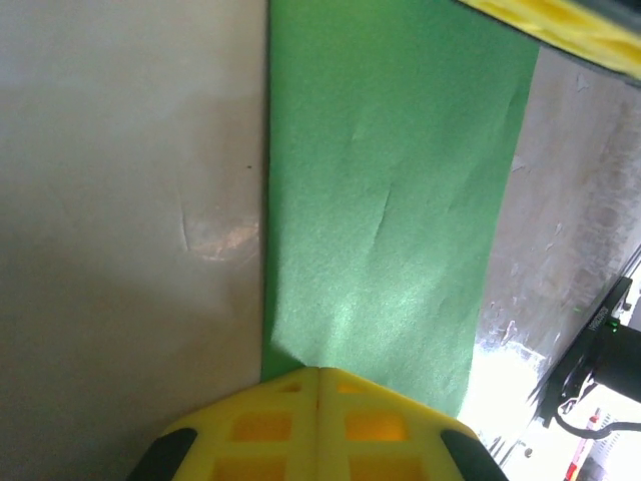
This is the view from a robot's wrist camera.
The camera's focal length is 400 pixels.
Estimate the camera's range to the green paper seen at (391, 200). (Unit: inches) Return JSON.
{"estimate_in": 3.6}

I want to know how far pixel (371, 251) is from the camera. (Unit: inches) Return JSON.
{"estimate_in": 3.6}

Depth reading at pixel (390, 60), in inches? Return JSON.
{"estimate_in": 3.0}

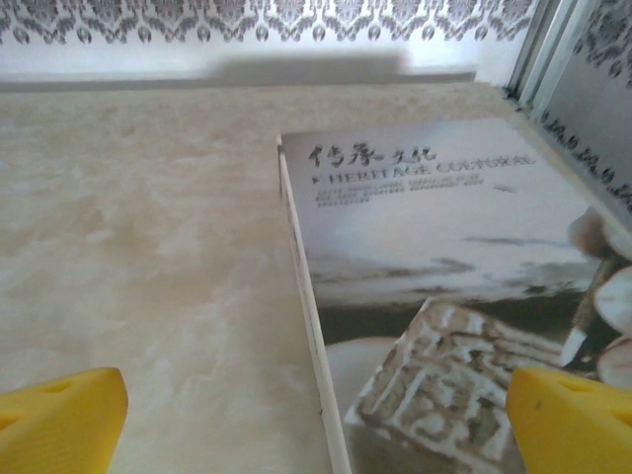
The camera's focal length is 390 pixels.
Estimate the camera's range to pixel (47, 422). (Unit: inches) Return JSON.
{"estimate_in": 2.7}

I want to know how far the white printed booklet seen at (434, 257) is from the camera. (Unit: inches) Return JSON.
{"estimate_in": 7.6}

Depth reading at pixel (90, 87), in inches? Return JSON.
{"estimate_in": 16.4}

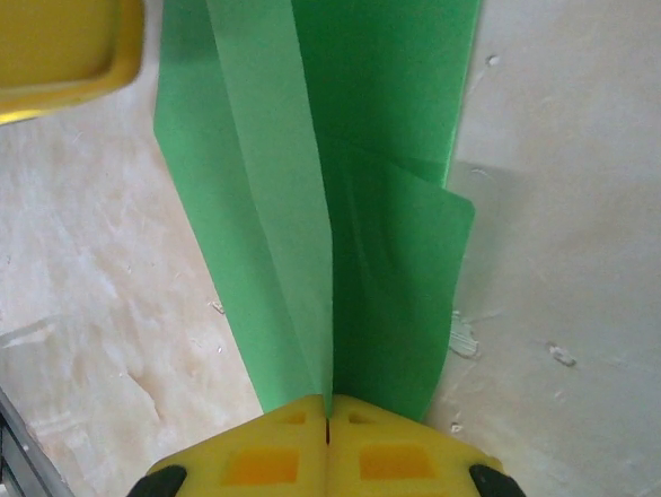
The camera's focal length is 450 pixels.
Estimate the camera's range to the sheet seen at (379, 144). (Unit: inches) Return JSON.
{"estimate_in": 3.3}

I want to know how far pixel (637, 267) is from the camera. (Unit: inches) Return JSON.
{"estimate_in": 2.4}

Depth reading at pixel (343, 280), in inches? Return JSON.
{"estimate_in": 3.6}

